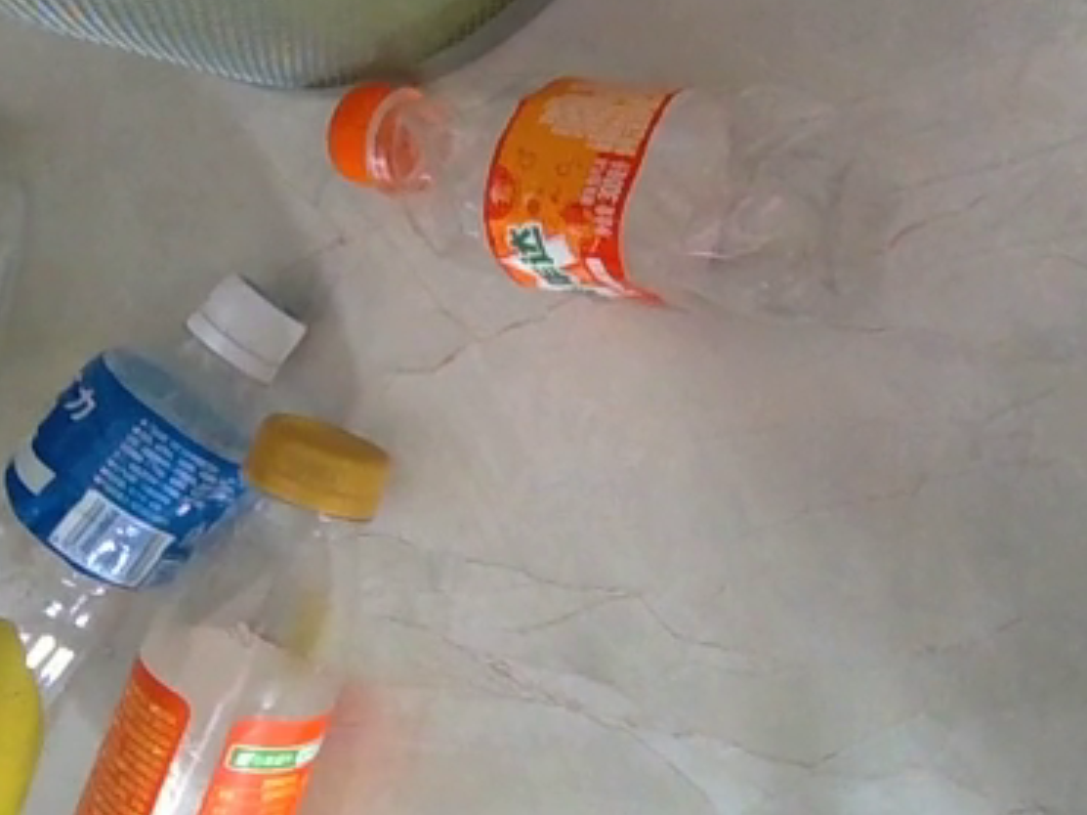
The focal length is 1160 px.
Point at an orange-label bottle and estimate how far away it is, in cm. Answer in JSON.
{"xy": [572, 153], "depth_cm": 28.3}
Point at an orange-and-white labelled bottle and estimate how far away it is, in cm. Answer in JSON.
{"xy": [221, 725], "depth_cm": 30.4}
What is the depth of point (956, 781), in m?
0.286
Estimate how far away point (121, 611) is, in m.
0.336
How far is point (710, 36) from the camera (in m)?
0.330
